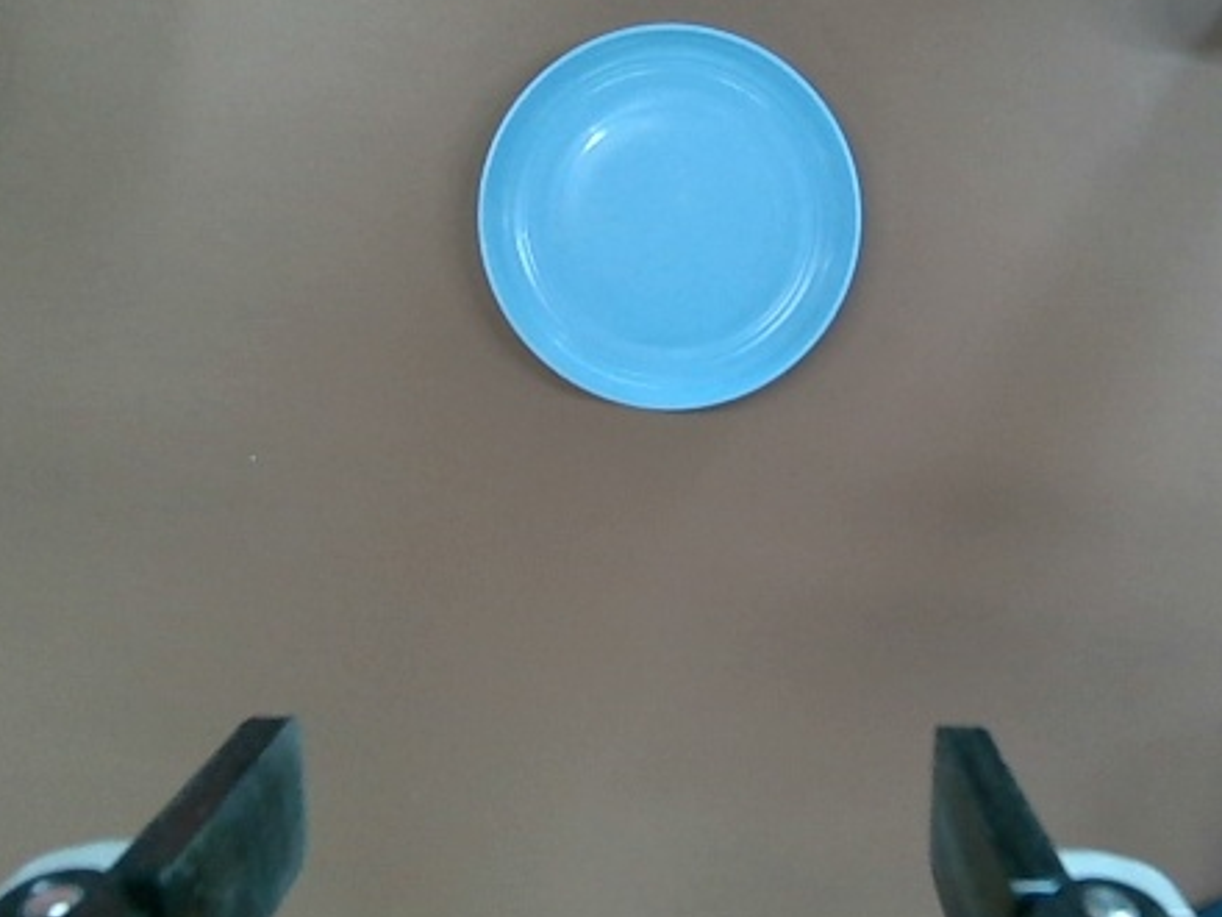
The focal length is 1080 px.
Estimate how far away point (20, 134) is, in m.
0.564
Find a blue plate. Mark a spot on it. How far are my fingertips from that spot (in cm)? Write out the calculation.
Where the fingertips would meet: pixel (627, 751), depth ≈ 16.4 cm
Blue plate: pixel (670, 176), depth ≈ 57.3 cm
Ahead = object depth - fingertip depth = 57.3 - 16.4 = 40.9 cm
Right of the fingertips ≈ -0.4 cm
Down from the fingertips ≈ -15.7 cm
Straight-line distance = sqrt(ahead^2 + right^2 + down^2) = sqrt(40.9^2 + (-0.4)^2 + (-15.7)^2) = 43.8 cm
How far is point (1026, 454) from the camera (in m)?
0.611
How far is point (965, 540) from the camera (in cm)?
61.7
